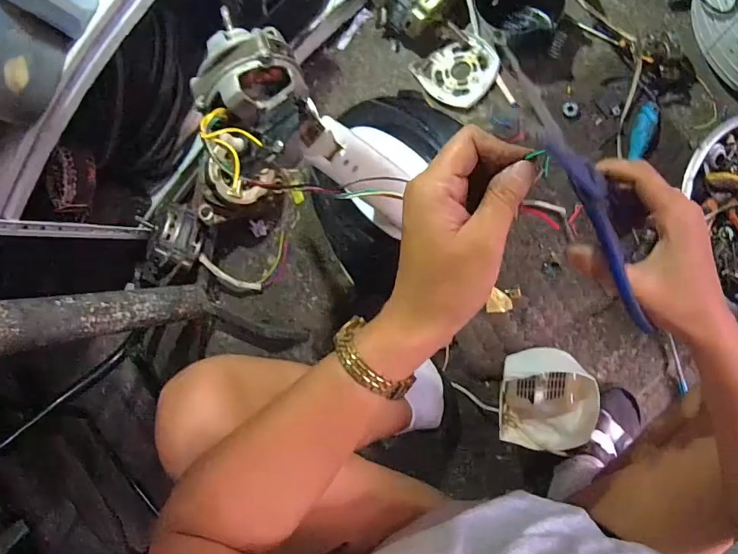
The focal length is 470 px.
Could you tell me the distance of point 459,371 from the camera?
69.3 cm

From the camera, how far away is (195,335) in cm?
91.3

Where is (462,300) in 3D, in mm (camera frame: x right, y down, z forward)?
(50, 13, 247)

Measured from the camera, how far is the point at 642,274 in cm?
25.3

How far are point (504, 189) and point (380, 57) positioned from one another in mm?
584

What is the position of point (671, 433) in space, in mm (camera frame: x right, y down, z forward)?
(294, 172, 387)

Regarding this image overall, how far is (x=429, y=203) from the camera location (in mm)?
248

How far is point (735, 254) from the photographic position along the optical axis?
1.585ft

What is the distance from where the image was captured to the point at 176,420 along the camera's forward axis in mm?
330

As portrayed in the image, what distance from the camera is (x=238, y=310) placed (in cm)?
85.1

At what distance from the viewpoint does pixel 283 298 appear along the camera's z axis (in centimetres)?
82.2

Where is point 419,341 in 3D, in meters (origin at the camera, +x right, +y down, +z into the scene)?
(0.027, 0.035, 0.258)

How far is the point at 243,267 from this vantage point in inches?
33.20

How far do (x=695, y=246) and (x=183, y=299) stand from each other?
28.50 inches

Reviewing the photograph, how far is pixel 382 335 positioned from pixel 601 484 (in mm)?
336
